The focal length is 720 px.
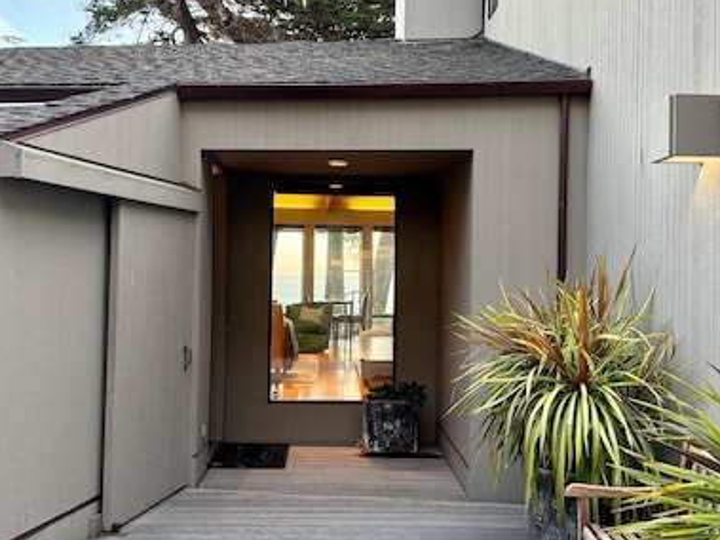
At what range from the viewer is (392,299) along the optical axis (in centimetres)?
750

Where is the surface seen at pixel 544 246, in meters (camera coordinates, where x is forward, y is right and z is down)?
(5.22, 1.34, -0.17)

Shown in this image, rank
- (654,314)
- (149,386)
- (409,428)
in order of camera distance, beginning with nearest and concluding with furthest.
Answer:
(654,314), (149,386), (409,428)

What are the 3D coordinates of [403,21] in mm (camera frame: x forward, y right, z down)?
(9106, 557, -3169)

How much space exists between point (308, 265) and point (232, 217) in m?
0.93

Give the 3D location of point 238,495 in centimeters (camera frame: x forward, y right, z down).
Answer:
(534, -90, 166)

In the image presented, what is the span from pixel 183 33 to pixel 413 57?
8975 mm

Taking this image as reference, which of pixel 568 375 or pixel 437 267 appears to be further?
pixel 437 267

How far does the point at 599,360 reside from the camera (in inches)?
145

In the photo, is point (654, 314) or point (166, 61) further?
point (166, 61)

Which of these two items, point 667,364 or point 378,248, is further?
point 378,248

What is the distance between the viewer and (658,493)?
6.91 feet

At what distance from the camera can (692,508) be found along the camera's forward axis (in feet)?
6.58

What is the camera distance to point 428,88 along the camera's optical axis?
17.0 feet

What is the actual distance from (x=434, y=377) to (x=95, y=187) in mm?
4355

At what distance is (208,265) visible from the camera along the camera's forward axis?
5.89 metres

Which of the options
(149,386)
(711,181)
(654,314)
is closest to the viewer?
(711,181)

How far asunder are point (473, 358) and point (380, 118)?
1.92m

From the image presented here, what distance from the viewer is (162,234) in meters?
4.99

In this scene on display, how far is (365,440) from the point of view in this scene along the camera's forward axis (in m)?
6.89

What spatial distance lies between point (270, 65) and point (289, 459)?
360 centimetres

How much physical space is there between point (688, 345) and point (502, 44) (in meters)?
4.80

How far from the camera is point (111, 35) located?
1430cm
